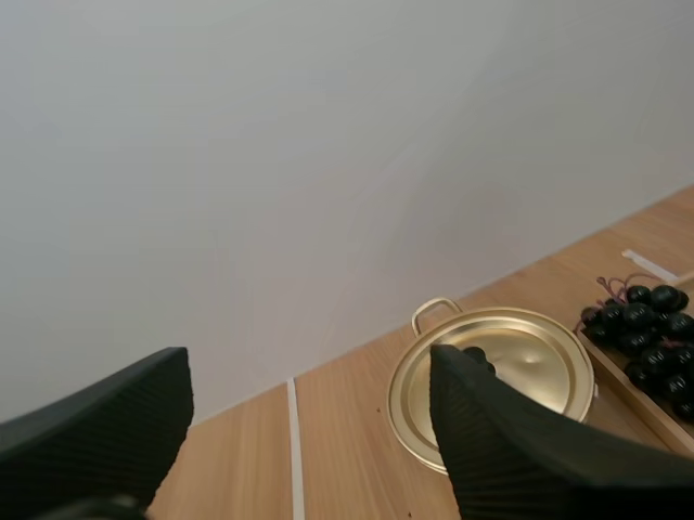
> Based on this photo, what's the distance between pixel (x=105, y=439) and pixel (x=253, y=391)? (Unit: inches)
~20.7 in.
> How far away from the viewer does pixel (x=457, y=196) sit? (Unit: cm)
~49.7 cm.
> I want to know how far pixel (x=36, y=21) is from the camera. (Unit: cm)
~35.1 cm.
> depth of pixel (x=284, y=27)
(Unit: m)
~0.388 m.
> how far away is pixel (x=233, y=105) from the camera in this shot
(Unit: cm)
~41.2 cm.
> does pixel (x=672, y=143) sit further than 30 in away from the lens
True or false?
False.
